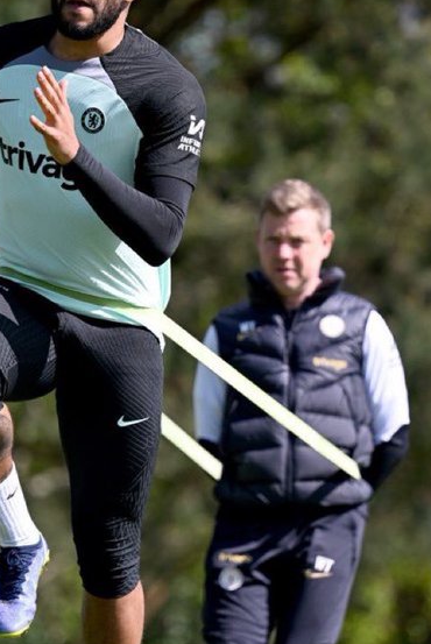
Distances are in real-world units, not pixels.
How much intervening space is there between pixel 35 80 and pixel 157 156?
14.7 inches

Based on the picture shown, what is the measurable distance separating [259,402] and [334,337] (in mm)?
1110

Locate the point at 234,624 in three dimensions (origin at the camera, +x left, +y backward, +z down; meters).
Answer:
(-0.06, -12.17, 0.95)

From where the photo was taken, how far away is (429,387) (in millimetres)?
33652

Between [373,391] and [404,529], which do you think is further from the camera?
[404,529]

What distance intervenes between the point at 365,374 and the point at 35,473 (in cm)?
2173

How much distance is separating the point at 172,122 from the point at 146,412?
0.76 m

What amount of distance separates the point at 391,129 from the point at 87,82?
988 inches

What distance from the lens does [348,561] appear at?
40.8 ft

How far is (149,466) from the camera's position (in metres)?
9.97

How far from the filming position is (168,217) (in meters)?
9.19

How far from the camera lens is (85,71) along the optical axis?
9.44 meters

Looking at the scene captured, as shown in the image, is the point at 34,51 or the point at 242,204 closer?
the point at 34,51

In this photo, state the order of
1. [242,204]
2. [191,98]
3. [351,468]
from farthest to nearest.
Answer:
[242,204], [351,468], [191,98]

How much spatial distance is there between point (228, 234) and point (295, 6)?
3151 mm

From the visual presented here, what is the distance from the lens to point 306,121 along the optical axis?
116 ft

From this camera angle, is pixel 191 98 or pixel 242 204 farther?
pixel 242 204

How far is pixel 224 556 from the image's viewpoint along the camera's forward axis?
12.3 meters

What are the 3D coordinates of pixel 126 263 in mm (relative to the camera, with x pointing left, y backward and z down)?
(223, -9728, -146)

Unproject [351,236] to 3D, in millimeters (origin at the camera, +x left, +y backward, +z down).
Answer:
(-1175, -33662, -736)

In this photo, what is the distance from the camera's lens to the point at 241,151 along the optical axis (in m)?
34.1

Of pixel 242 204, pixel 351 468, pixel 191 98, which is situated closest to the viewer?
pixel 191 98

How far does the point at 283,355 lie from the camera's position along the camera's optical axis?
40.9 feet
